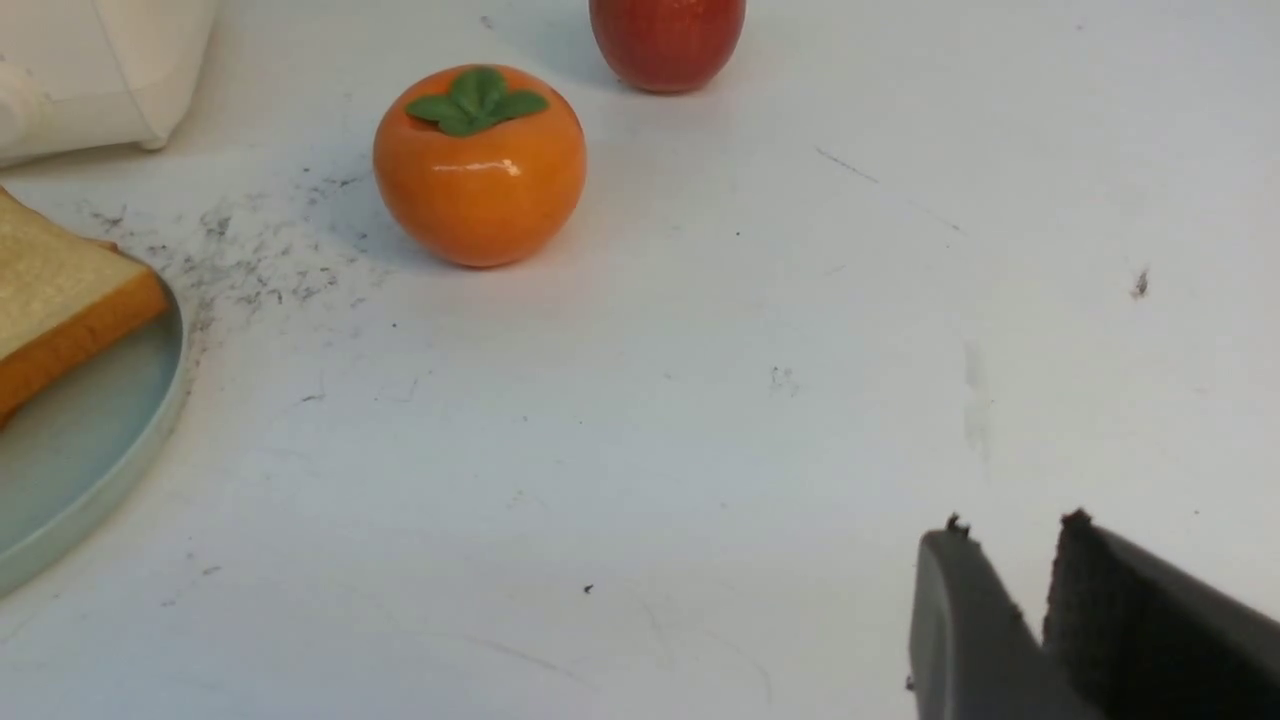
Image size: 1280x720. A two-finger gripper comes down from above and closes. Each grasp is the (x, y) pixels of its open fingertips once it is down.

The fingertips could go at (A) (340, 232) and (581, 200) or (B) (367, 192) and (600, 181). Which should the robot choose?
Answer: B

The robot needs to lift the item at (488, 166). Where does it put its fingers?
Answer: [[368, 191], [598, 163]]

